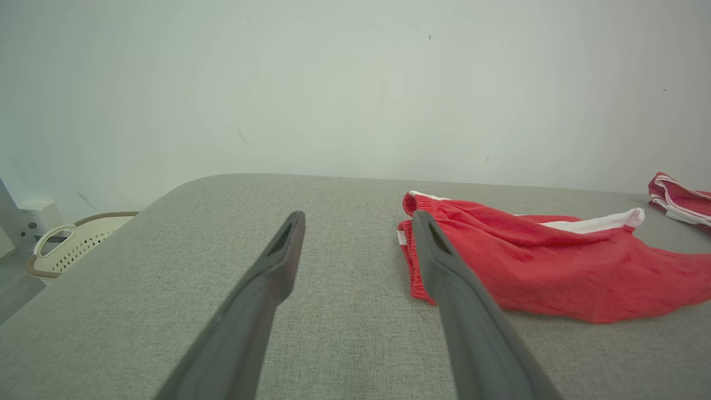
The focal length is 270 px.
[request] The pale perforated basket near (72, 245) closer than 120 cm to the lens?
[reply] yes
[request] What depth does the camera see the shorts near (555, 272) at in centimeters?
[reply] about 20.3 cm
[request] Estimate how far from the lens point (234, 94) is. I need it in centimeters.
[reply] about 54.9 cm
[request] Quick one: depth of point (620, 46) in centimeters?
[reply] about 50.5 cm
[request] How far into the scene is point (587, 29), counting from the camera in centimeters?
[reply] about 49.5 cm
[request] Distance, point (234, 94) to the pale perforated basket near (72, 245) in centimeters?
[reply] about 52.8 cm
